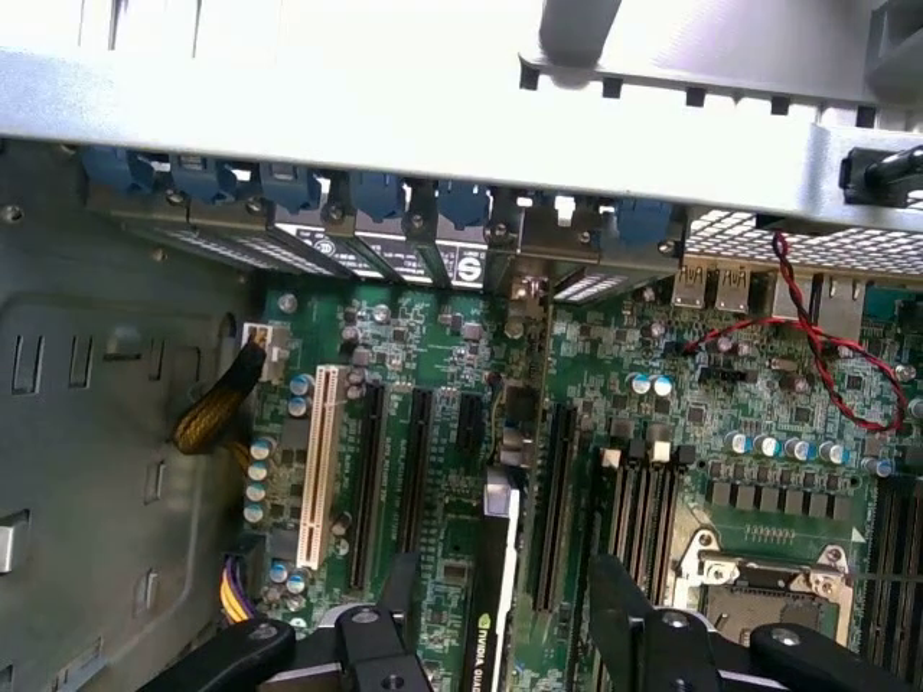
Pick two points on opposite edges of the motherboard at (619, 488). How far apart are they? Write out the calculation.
Actual size ≈ 28.2 cm
Endpoints: (247, 481), (900, 494)
Size in the image = sqrt((900 - 247)^2 + (494 - 481)^2) = 653 px
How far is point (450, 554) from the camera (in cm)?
25.1
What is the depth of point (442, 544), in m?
0.251
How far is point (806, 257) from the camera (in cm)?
20.0
